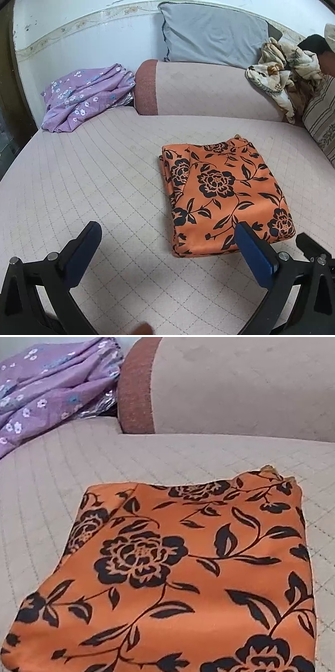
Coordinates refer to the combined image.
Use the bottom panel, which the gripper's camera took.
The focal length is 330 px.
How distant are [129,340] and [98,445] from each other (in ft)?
1.418

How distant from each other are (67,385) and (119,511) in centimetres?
50.6

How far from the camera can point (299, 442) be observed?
57.9 centimetres

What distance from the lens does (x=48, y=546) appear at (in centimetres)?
41.5

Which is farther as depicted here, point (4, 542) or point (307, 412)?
point (307, 412)

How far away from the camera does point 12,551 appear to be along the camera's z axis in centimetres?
41.9

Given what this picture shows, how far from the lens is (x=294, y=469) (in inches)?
19.36

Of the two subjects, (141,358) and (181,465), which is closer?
(181,465)

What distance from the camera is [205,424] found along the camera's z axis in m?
0.661

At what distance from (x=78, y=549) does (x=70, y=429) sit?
50.0cm

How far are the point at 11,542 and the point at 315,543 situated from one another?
1.334 ft

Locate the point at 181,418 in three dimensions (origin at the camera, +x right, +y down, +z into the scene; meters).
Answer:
(0.022, -0.178, 0.672)

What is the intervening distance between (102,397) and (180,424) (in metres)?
0.221

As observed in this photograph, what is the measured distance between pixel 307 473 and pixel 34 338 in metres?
0.973

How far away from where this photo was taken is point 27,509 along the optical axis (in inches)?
19.81

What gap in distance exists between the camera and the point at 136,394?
687 millimetres

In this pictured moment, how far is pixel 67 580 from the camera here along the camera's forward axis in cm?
27.0

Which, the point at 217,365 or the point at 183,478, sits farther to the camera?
the point at 217,365

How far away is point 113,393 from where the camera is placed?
757mm

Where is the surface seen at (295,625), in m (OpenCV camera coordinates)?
(0.091, 0.086, 0.211)

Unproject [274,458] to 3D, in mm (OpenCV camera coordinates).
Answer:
(172, -81, 528)

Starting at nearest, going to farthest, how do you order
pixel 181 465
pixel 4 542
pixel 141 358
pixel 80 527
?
pixel 80 527 → pixel 4 542 → pixel 181 465 → pixel 141 358

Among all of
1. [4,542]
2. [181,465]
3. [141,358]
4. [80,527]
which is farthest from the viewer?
[141,358]
